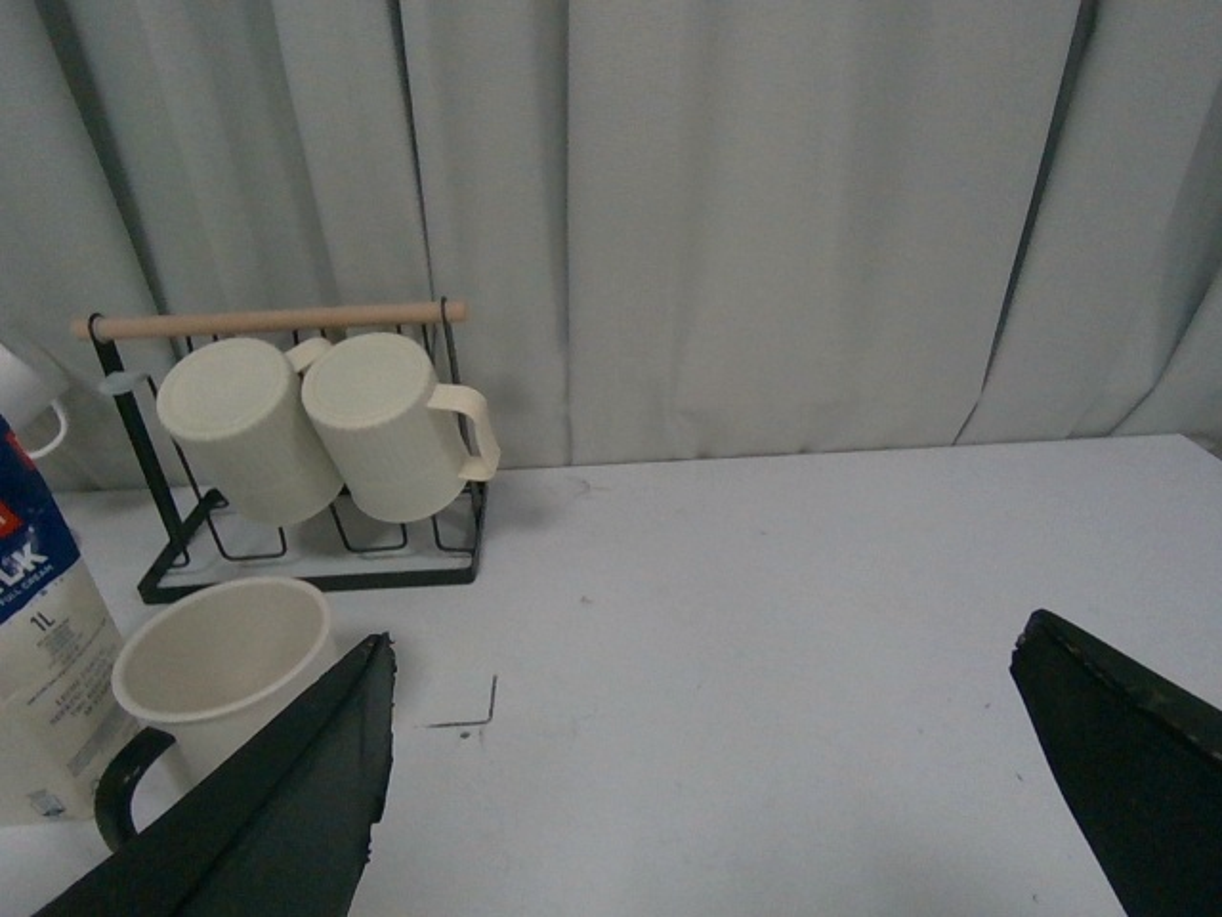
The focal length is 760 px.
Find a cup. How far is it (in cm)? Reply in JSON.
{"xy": [226, 658], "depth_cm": 39.0}
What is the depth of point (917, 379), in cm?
60.9
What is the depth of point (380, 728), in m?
0.094
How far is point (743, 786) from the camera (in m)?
0.378
